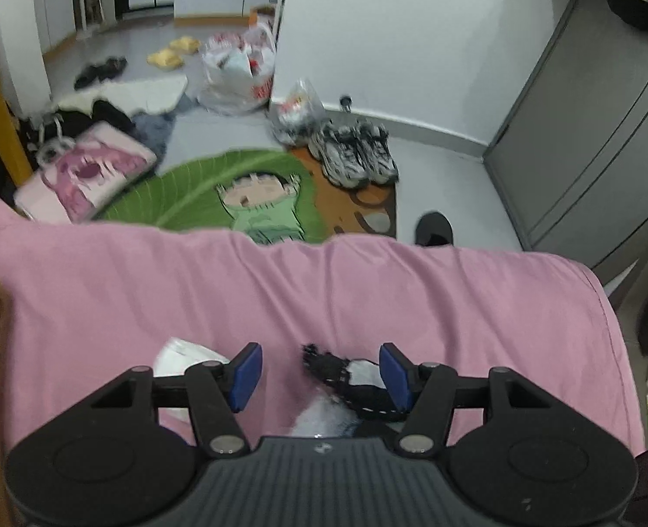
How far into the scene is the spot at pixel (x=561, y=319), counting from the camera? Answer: ~231 mm
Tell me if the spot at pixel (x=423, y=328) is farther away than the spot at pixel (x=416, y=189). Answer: No
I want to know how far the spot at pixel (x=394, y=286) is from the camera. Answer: ~227 mm
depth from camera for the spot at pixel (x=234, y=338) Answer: ~186 mm
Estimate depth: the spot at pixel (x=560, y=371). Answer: ~202 mm
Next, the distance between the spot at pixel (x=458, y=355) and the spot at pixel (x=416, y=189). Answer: ~893 mm
